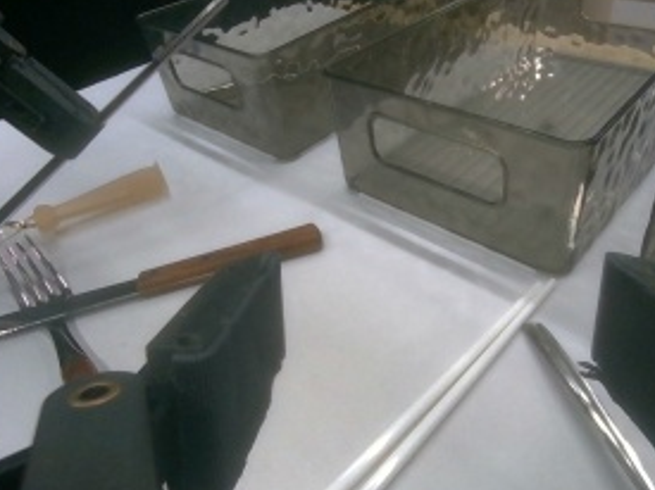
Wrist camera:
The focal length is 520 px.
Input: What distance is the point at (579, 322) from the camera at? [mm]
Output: About 221 mm.
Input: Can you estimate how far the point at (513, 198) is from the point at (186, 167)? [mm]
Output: About 241 mm.
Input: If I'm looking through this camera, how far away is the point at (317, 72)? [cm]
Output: About 35.0 cm.
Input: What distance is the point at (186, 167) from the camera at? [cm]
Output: About 38.4 cm.
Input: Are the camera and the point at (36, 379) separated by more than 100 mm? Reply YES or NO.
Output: YES.
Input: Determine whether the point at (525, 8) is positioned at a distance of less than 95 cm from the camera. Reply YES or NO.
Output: YES.
